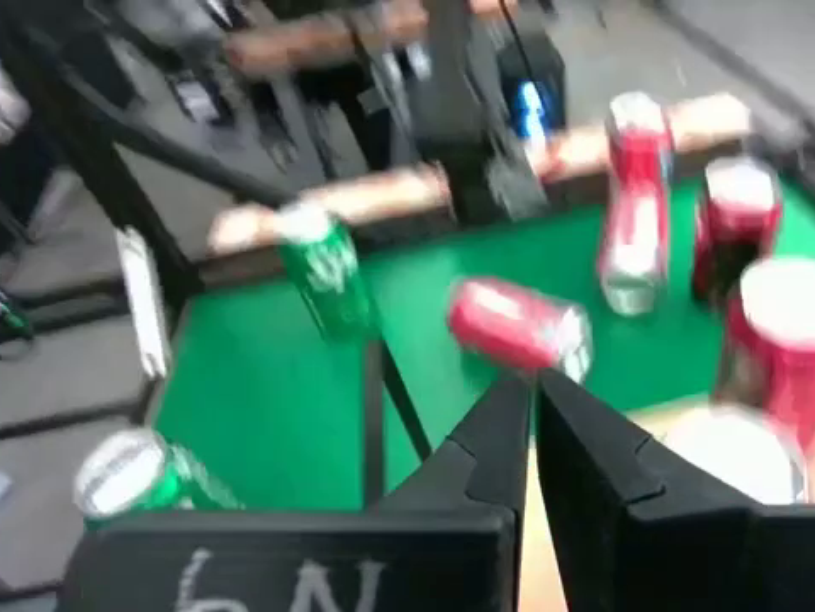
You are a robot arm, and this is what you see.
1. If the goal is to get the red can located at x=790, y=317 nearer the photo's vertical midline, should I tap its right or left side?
right
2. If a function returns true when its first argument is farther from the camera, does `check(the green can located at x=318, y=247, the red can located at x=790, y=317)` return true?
yes
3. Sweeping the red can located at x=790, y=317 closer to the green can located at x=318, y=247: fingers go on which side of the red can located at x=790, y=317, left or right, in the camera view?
right
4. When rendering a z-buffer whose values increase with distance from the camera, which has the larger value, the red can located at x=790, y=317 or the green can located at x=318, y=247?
the green can
